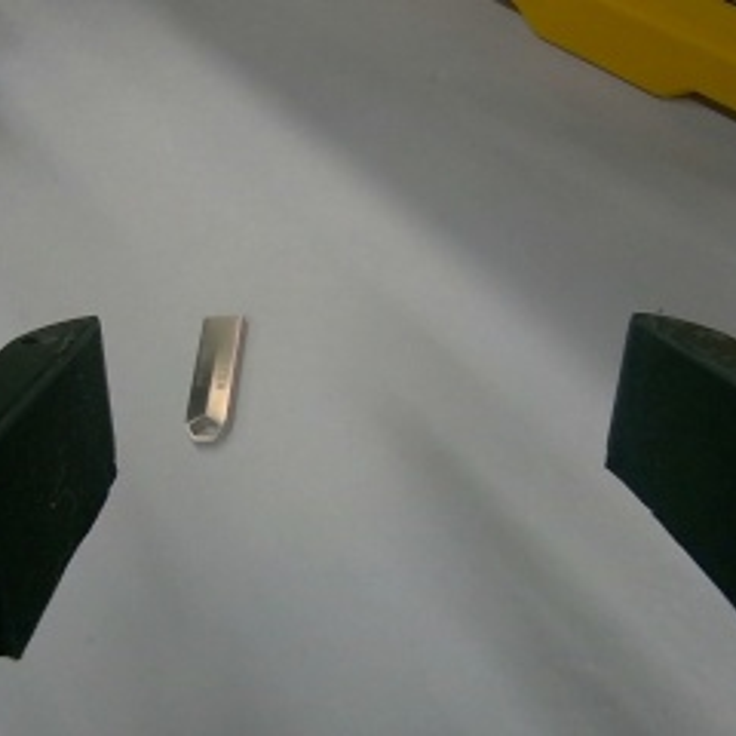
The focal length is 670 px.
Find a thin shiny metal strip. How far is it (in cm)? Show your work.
Pixel: (213, 387)
Endpoints: (203, 444), (226, 317)
Apparent span = √((226 - 203)² + (444 - 317)²) = 129 px
Physical span ≈ 3.9 cm
Distance = focal length × physical span / apparent span = 670 × 3.9 / 129 = 20.3 cm
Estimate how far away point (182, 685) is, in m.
0.155
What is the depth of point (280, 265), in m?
0.201
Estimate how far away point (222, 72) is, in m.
0.246
